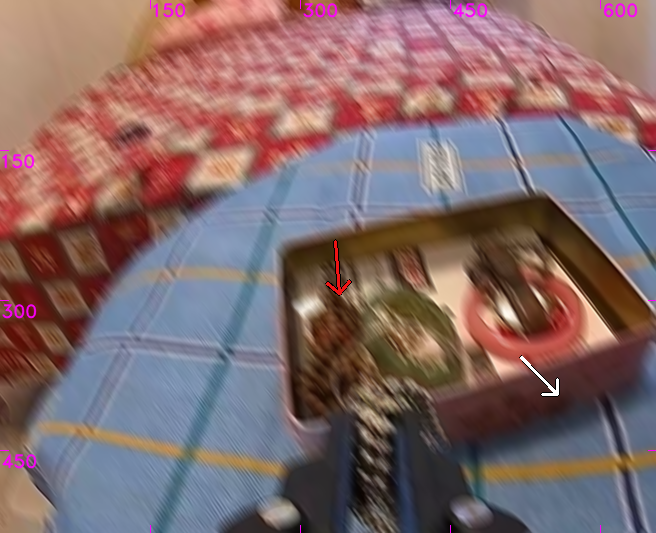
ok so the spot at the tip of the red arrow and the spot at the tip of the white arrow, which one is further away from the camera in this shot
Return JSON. {"answer": "spot at the tip of the red arrow"}
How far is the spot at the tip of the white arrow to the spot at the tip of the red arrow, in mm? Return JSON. {"answer_mm": 165}
